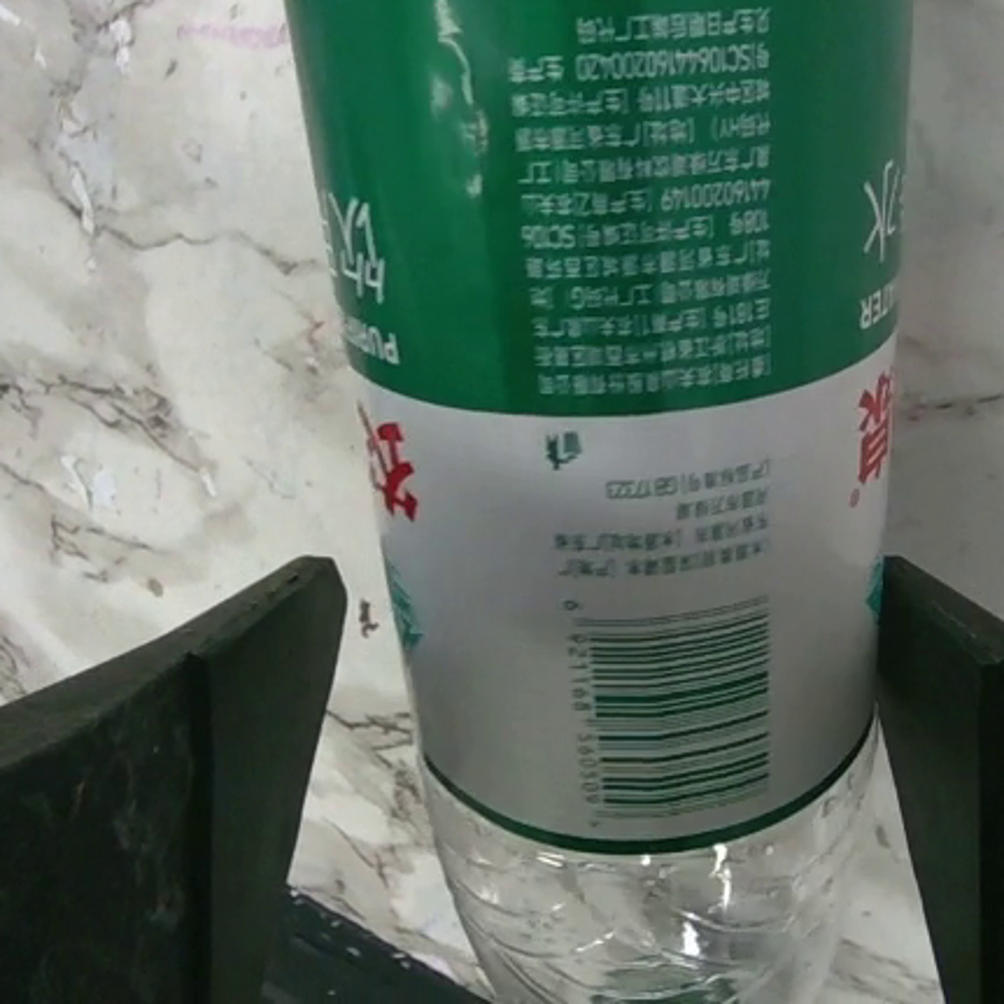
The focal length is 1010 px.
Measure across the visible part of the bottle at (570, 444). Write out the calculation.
Real size ≈ 5.3 cm
Edges: (366, 444), (888, 444)
Size in the image = 888 - 366 = 522 px
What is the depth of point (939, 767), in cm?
11.3
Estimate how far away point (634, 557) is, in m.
0.10
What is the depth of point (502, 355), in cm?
8.8
